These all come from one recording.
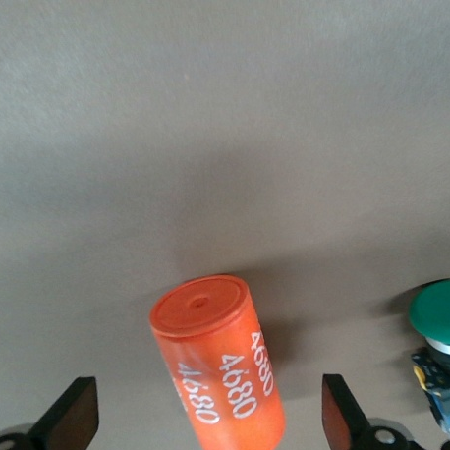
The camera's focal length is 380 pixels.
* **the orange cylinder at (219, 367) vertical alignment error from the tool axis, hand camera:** Up by 1.1cm
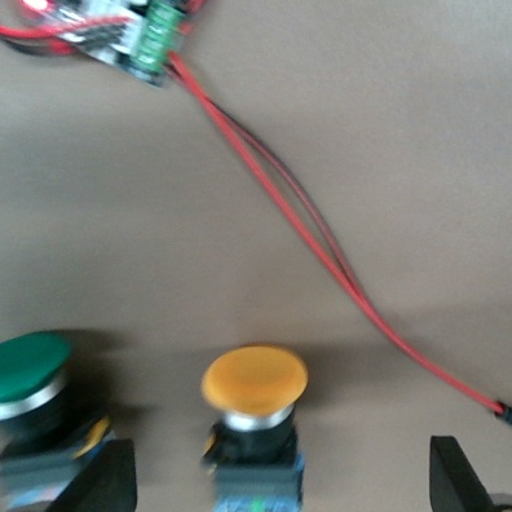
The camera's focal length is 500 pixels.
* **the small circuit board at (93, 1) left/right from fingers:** Left by 6.0cm
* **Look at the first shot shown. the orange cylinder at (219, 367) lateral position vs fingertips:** Right by 0.4cm
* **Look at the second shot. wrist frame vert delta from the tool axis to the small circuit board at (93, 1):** Up by 14.3cm
